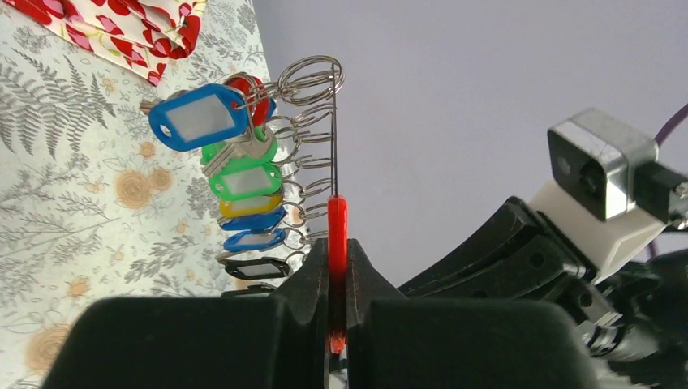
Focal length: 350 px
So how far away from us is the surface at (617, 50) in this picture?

The surface at (617, 50) sits about 56.8 centimetres away.

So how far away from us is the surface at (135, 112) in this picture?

The surface at (135, 112) sits about 41.8 centimetres away.

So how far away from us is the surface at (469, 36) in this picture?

The surface at (469, 36) sits about 64.3 centimetres away.

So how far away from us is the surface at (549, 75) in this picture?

The surface at (549, 75) sits about 60.9 centimetres away.

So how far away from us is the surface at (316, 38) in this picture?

The surface at (316, 38) sits about 74.5 centimetres away.

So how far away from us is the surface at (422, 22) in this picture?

The surface at (422, 22) sits about 66.7 centimetres away.

